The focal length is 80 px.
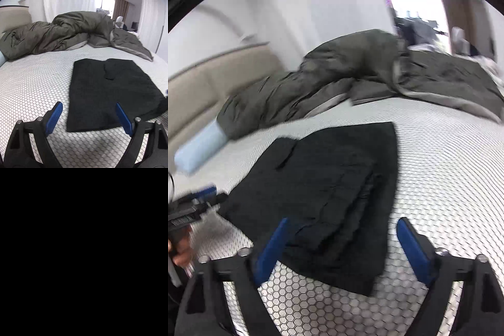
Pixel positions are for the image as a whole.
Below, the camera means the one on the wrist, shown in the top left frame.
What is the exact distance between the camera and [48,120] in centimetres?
8.2

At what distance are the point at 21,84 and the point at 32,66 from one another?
124 millimetres

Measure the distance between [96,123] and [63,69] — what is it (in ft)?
0.765

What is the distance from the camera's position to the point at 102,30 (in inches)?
22.02

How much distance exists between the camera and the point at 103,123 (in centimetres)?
13.3

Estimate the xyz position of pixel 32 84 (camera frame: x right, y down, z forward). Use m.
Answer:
(-0.171, 0.001, 0.224)

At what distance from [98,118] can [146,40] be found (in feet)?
7.304

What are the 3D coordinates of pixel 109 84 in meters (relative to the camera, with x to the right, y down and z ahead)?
(0.070, 0.002, 0.212)

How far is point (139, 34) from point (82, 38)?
1718 millimetres

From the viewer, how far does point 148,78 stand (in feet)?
0.785

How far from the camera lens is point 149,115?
14.6 centimetres

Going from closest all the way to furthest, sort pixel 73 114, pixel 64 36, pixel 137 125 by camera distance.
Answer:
pixel 137 125 < pixel 73 114 < pixel 64 36

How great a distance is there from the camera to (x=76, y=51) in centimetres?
46.2

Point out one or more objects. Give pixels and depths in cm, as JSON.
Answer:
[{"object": "white honeycomb-patterned bed", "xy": [26, 84], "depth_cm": 22.2}, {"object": "rumpled olive-grey duvet", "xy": [54, 36], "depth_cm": 42.1}]

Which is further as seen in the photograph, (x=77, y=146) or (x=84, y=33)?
(x=84, y=33)

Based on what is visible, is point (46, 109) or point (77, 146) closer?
point (77, 146)

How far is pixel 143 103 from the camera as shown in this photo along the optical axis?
16.8 cm

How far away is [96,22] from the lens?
0.540m
